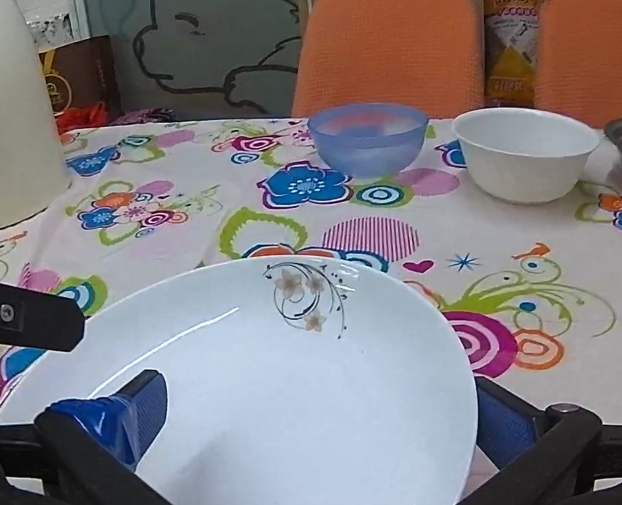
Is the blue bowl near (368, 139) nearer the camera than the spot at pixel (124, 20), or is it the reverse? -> the blue bowl near (368, 139)
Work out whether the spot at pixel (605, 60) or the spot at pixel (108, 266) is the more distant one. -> the spot at pixel (605, 60)
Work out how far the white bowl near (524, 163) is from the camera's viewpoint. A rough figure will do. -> approximately 318 millimetres
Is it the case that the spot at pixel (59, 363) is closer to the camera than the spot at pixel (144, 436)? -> no
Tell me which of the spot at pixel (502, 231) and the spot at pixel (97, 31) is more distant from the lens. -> the spot at pixel (97, 31)
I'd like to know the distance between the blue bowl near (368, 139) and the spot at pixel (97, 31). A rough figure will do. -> approximately 1647 millimetres
